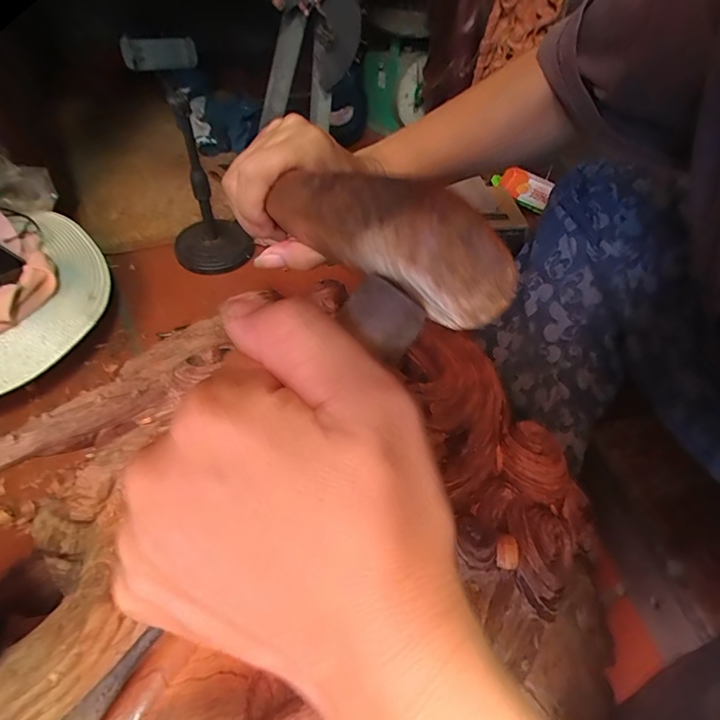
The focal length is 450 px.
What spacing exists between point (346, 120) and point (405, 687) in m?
1.003

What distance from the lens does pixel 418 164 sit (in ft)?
0.992

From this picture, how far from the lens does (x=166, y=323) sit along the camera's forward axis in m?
0.573

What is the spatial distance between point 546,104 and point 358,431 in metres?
0.324

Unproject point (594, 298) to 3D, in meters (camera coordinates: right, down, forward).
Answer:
(0.238, -0.063, 0.456)

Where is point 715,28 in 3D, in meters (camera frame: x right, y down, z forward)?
(0.173, -0.161, 0.218)

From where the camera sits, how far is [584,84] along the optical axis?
0.977 feet

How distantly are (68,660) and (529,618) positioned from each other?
7.62 inches

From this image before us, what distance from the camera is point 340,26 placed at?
0.547m

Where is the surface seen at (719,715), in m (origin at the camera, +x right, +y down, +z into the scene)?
(0.105, 0.104, 0.131)

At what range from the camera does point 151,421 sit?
0.719ft

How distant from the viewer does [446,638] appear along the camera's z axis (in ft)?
0.323

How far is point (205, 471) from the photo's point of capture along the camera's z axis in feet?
0.333

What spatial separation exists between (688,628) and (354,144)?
3.088ft

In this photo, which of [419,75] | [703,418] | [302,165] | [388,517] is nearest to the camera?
[388,517]

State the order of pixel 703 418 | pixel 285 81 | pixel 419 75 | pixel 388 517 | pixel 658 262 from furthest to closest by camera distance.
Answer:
1. pixel 419 75
2. pixel 285 81
3. pixel 658 262
4. pixel 703 418
5. pixel 388 517

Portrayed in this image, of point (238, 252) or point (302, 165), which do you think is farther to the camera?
point (238, 252)

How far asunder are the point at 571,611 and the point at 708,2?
1.012 ft

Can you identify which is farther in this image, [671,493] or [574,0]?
[574,0]

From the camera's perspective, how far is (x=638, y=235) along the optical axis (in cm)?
43.9

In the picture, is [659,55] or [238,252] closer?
[659,55]

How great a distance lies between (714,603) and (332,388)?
1.260 feet

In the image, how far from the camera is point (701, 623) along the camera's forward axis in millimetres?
326
